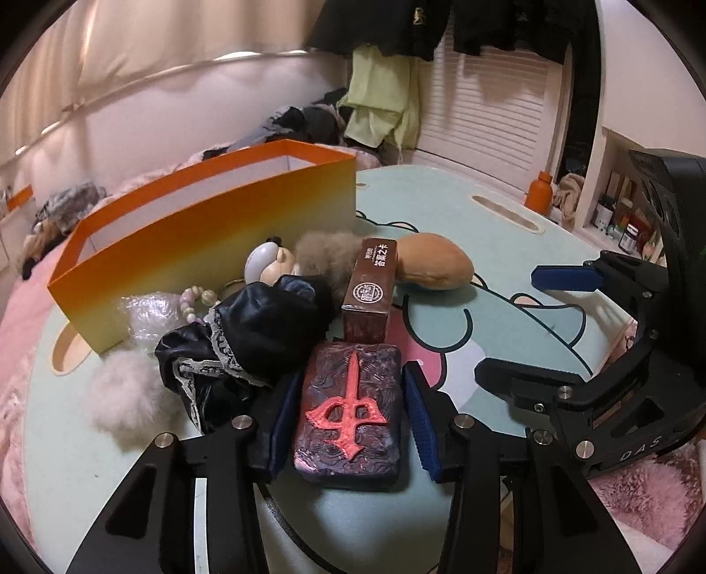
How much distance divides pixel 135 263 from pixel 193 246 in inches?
1.57

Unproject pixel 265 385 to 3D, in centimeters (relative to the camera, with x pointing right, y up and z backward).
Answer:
(-3.5, -3.4, -10.1)

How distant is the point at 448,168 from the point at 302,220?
0.954m

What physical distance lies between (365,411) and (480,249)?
0.604 ft

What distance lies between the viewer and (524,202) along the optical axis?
0.642 metres

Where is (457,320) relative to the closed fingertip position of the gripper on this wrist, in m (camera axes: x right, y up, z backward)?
(0.064, 0.022, -0.026)

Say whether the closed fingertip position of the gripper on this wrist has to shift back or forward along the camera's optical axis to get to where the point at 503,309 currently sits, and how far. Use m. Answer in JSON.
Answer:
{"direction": "forward", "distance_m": 0.031}

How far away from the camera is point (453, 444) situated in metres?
0.068

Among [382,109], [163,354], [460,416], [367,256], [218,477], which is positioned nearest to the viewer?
[218,477]

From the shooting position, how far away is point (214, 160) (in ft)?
0.728

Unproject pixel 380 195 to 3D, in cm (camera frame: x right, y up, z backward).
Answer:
(3.2, 12.1, -29.9)

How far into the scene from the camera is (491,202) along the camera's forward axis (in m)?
0.294

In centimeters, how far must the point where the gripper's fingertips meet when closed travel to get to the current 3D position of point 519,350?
9.8

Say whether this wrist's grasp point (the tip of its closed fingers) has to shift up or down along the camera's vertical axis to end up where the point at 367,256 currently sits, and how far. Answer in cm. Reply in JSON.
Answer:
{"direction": "up", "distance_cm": 5.6}

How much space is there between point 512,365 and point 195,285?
0.187 metres

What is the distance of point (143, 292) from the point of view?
135mm

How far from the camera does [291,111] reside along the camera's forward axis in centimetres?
95.3

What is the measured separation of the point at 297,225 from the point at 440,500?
0.610 feet

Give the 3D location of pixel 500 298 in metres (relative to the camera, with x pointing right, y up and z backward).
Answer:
(0.103, 0.001, -0.169)

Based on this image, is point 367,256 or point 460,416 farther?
point 367,256

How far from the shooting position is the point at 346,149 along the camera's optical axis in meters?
0.978

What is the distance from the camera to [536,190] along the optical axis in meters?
0.580

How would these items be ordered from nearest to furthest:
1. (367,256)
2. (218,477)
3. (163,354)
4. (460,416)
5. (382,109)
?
1. (218,477)
2. (460,416)
3. (163,354)
4. (367,256)
5. (382,109)

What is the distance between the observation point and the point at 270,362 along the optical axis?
102 mm

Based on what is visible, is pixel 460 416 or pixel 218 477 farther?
pixel 460 416

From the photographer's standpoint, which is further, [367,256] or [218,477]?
[367,256]

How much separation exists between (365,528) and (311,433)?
0.047m
